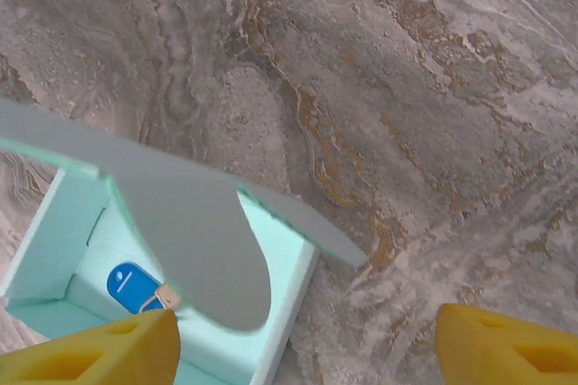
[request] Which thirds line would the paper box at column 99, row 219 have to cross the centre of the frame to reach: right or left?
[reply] right
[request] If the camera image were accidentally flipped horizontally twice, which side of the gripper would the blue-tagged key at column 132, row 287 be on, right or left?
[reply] left
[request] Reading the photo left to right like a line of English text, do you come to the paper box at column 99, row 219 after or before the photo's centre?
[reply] before
